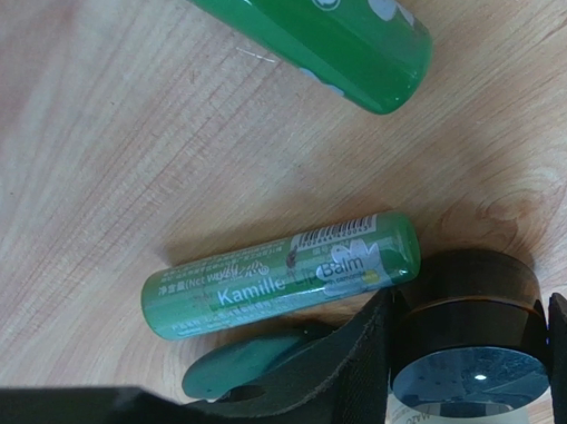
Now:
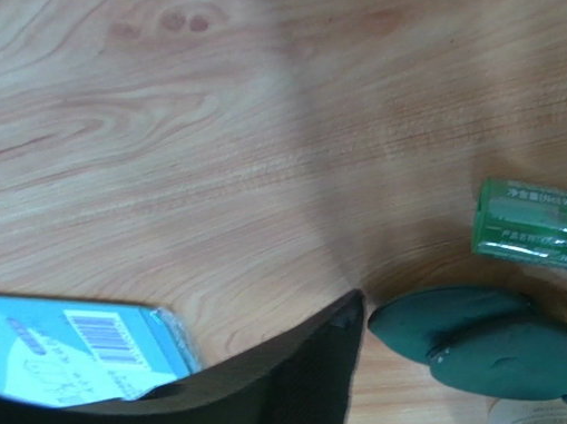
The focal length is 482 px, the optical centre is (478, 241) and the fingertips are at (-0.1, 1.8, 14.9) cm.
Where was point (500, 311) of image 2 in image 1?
[280, 348]
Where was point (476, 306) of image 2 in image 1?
[247, 358]
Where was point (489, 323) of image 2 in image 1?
[277, 361]
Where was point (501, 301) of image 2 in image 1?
[267, 344]
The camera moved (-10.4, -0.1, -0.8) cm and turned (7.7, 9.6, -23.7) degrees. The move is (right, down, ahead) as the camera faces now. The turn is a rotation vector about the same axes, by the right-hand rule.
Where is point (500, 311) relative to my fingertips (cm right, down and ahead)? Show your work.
Match in image 1: (280, 348)
Lens distortion: small
Corrected for the turn = (280, 348) rotated by (-7.7, -9.6, 23.7) degrees = (127, 311)
Shift in x = 127 - 500 = -373 px
Pixels from centre = 127 - 478 = -351 px
Depth = (focal length * move right - pixels from centre * move ahead) / shift = (482 * (-10.4) - (-351) * (-0.8)) / (-373) = (-5012.8 - 280.8) / (-373) = -5293.6 / (-373) = 14.2 cm
Right of the camera = (x - centre x) * depth / focal length = (500 - 478) * 14.2 / 482 = 0.6 cm
Down from the camera = (y - centre y) * depth / focal length = (311 - 241) * 14.2 / 482 = 2.1 cm
From the fingertips = (right, down, depth) - fingertips = (0.6, 2.1, 14.2) - (-0.1, 1.8, 14.9) = (0.7, 0.3, -0.7) cm
Between the fingers? yes
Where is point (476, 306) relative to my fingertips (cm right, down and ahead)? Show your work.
Match in image 1: (247, 358)
Lens distortion: small
Corrected for the turn = (247, 358) rotated by (-7.7, -9.6, 23.7) degrees = (83, 307)
Shift in x = 83 - 476 = -393 px
Pixels from centre = 83 - 478 = -395 px
Depth = (focal length * move right - pixels from centre * move ahead) / shift = (482 * (-10.4) - (-395) * (-0.8)) / (-393) = (-5012.8 - 316) / (-393) = -5328.8 / (-393) = 13.6 cm
Right of the camera = (x - centre x) * depth / focal length = (476 - 478) * 13.6 / 482 = -0.1 cm
Down from the camera = (y - centre y) * depth / focal length = (306 - 241) * 13.6 / 482 = 1.8 cm
From the fingertips = (right, down, depth) - fingertips = (-0.1, 1.8, 13.6) - (-0.1, 1.8, 14.9) = (0.0, 0.0, -1.3) cm
Between the fingers? maybe
